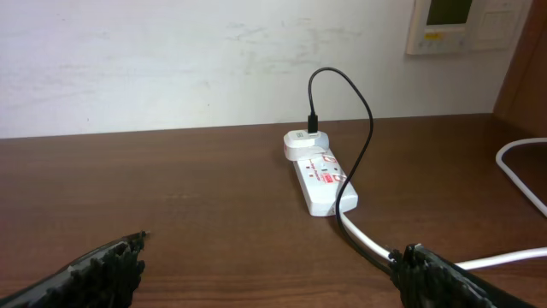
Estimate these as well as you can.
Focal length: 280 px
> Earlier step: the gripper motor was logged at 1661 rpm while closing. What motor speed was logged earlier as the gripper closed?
The gripper motor was logged at 1661 rpm.
> Say which is more distant from the camera: the point at (446, 216) or the point at (103, 115).
The point at (103, 115).
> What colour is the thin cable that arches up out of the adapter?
Black.
> Between the point at (290, 33) and the point at (79, 234), which is at greater depth?
Looks like the point at (290, 33).
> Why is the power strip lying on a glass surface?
It's actually lying on a brown wooden surface, not glass.
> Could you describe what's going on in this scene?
A white power strip with a plug-in adapter lies on a brown wooden surface against a pale wall, with a black cable rising from the adapter and looping down towards the gripper. Two dark gripper fingers reach in from the bottom corners, and a white cord runs off to the right. A wall-mounted panel with a dark screen is at the upper right.
> Which one is more in the foreground, the point at (279, 193) or the point at (249, 241)?
The point at (249, 241) is nearer.
> Depth of the control panel seen at (449, 20) minus depth of the socket seen at (320, 179) in mm?
147 millimeters.
